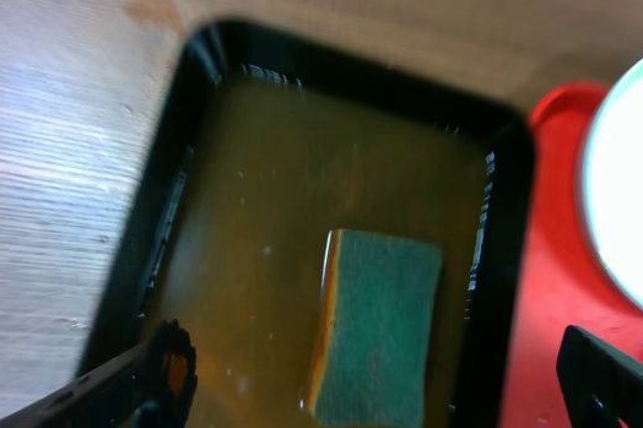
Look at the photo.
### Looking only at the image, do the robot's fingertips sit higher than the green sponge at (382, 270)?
No.

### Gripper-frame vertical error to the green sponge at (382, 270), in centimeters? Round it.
You'd move 4 centimeters down.

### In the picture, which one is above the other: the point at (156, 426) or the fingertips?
In the picture, the fingertips are above the point at (156, 426).

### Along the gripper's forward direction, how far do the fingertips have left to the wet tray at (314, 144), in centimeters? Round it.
15 centimeters in the pointing direction.

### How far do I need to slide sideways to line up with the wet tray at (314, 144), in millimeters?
Looks like 34 millimeters to the left.

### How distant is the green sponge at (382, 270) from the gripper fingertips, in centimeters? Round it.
Looks like 10 centimeters.

